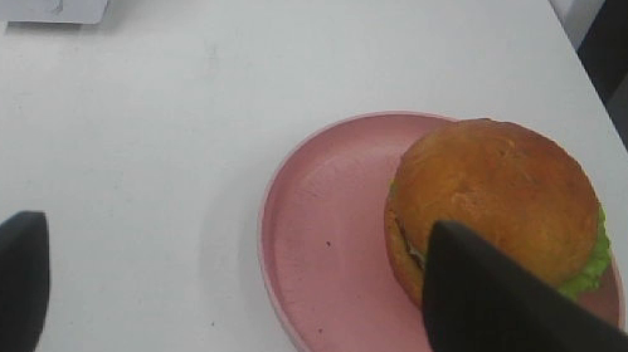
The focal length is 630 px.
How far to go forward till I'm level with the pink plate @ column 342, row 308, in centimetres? 19.2 centimetres
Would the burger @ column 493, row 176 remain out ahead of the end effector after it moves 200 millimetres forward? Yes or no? no
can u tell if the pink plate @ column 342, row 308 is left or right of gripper right
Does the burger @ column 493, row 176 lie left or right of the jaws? right
